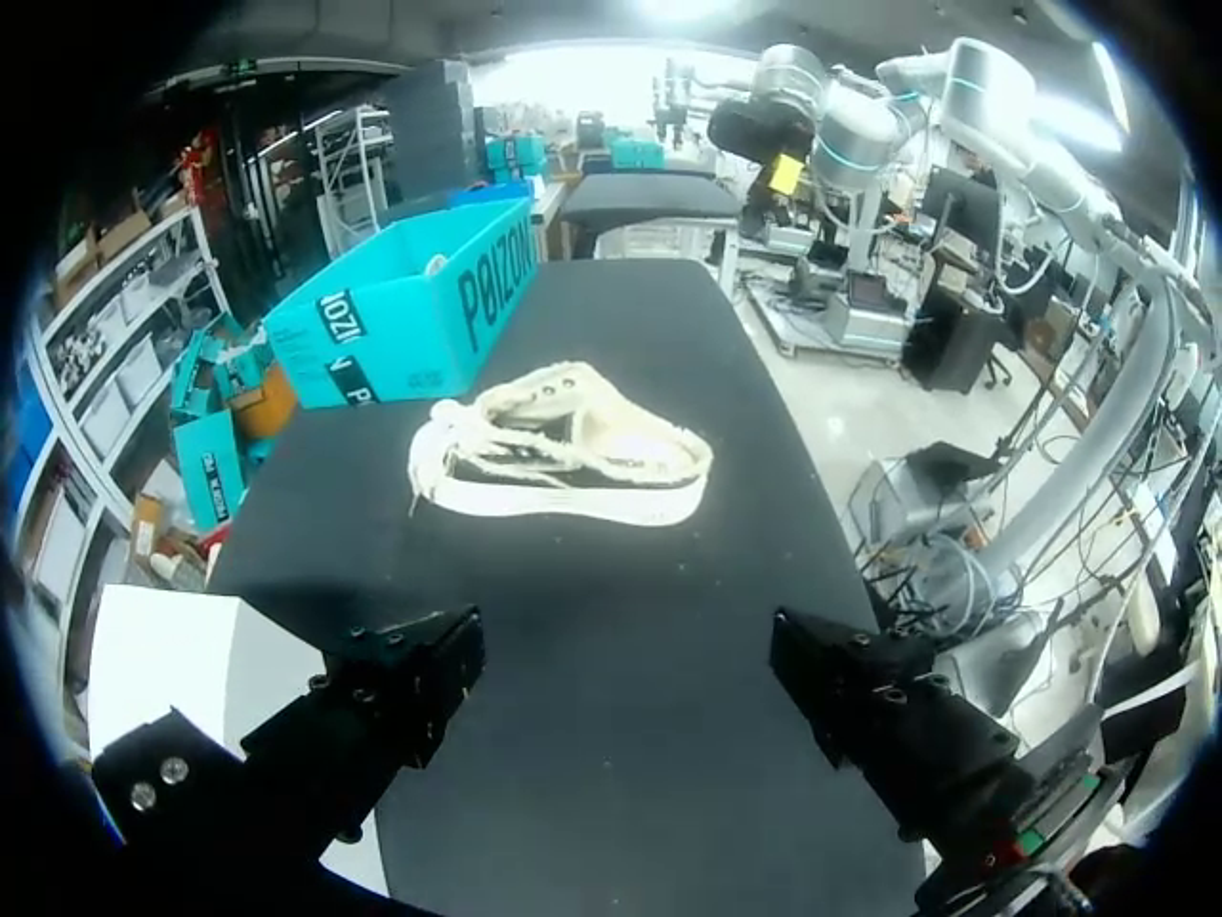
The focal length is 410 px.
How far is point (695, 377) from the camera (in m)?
0.476
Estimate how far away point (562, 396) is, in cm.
31.6
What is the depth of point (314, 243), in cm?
223.0
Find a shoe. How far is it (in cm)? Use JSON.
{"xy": [575, 467], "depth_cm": 27.1}
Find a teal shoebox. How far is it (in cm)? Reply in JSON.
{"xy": [396, 323], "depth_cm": 36.1}
